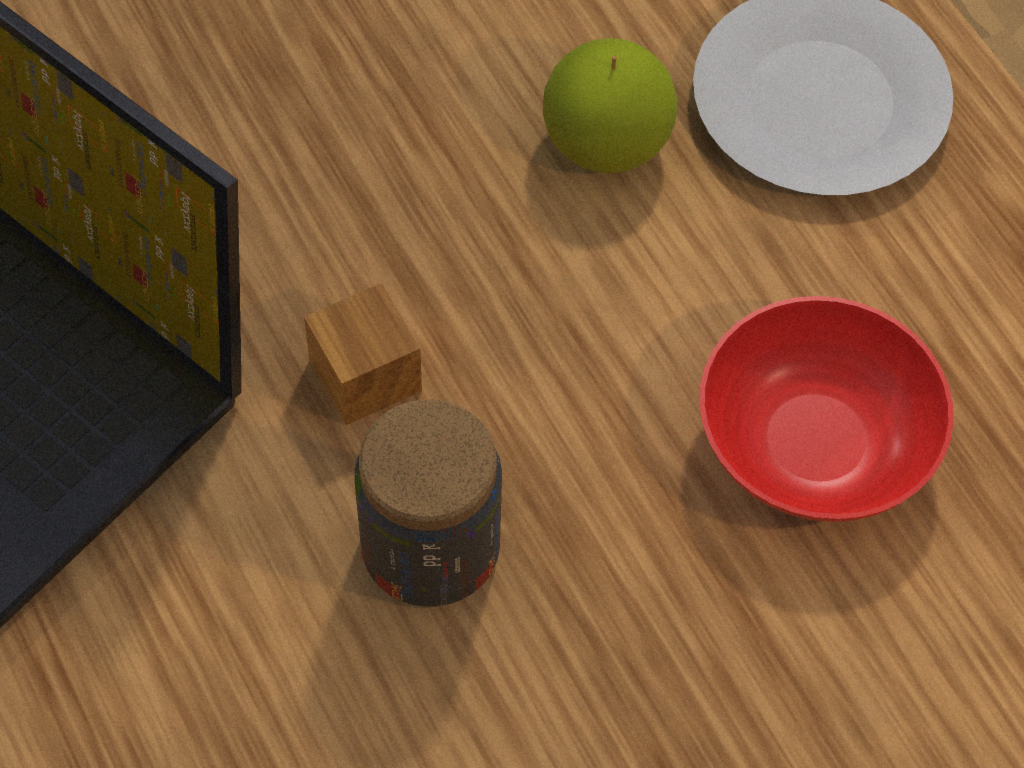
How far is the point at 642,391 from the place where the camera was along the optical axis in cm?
131.1

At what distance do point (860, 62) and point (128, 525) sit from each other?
0.56m

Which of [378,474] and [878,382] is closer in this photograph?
[378,474]

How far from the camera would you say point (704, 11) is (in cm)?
145.4

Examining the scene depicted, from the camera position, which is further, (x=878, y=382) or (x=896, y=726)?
(x=878, y=382)

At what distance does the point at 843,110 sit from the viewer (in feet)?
4.63

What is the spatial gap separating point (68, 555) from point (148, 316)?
0.496ft

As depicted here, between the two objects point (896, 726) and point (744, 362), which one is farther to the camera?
point (744, 362)

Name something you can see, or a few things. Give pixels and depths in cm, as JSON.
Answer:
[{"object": "bowl", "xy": [826, 408], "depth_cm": 130.3}, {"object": "plate", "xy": [823, 93], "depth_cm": 141.7}]

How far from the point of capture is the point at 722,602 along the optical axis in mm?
1245

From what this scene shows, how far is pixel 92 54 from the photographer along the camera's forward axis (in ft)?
4.68

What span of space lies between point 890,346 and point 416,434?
30.5cm

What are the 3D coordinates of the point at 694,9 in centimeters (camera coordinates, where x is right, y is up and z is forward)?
(12.0, 24.7, 145.4)

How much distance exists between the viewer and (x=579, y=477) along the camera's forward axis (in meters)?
1.28

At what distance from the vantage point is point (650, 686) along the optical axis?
1.22m

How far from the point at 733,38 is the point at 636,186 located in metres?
0.13

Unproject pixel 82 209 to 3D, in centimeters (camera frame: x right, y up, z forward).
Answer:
(-24.6, 10.0, 126.4)

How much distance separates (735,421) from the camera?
1290mm
